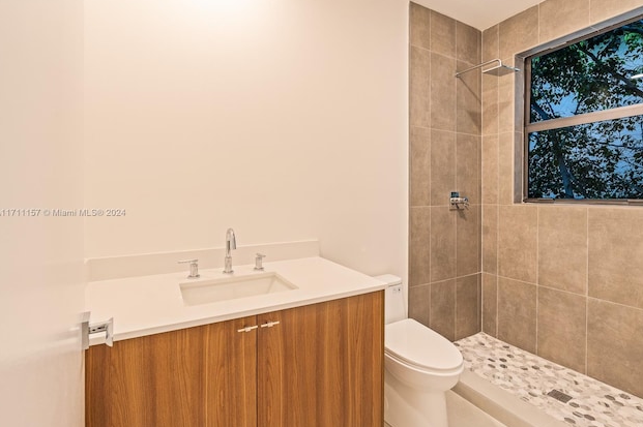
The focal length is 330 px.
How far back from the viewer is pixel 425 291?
88.8 inches

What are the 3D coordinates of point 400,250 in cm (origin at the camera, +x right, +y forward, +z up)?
(52, 216, -25)

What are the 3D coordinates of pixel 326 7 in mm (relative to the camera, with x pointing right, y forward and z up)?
(30, 1847, 1170)

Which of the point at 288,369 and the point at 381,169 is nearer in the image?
the point at 288,369

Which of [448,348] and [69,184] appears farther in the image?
[448,348]

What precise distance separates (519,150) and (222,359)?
2.37 m

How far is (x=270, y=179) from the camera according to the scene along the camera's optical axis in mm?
1718

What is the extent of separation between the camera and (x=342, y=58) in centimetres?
191

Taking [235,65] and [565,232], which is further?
[565,232]

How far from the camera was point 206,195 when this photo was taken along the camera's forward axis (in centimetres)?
157

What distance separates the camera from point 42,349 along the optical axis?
0.27 metres

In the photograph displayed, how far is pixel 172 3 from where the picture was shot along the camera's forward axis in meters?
1.47

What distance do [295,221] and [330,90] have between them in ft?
2.58

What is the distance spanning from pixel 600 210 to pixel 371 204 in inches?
52.9

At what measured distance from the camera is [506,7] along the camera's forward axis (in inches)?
88.2

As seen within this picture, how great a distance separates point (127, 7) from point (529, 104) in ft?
8.31

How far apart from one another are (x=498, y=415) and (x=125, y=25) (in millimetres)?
2574

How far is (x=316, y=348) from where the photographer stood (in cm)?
120

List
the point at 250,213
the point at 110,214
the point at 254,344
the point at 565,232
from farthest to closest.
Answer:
the point at 565,232
the point at 250,213
the point at 110,214
the point at 254,344

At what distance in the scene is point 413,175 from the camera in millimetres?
2188

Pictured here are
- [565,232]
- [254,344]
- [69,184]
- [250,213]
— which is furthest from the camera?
[565,232]

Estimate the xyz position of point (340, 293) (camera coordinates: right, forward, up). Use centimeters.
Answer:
(7, 123, -30)

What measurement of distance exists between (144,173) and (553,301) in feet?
8.31
